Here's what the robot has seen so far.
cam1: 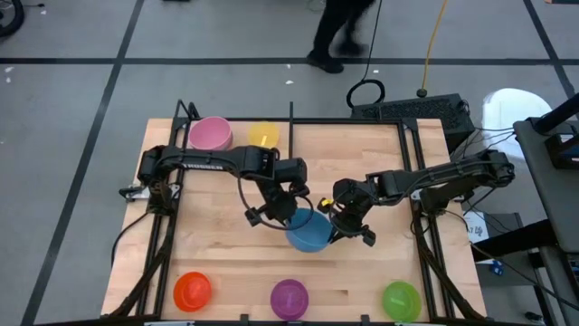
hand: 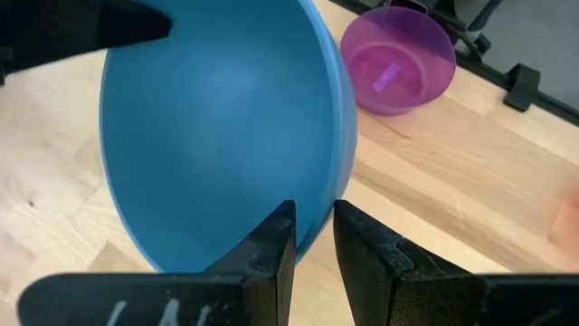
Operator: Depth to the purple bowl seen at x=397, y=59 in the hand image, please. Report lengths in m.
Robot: 0.342 metres.
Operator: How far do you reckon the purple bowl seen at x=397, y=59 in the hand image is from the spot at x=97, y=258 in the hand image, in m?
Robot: 0.389 metres.
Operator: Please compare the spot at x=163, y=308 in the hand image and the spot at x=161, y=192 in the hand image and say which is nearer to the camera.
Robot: The spot at x=163, y=308 in the hand image.
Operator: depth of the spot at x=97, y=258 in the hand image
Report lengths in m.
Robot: 0.290 metres.
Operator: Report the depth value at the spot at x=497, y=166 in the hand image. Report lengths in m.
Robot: 0.312 metres.
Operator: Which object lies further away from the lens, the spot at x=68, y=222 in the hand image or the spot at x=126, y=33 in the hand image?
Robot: The spot at x=68, y=222 in the hand image.
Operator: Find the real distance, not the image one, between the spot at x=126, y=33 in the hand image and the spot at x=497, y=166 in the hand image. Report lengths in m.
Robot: 0.353 metres.
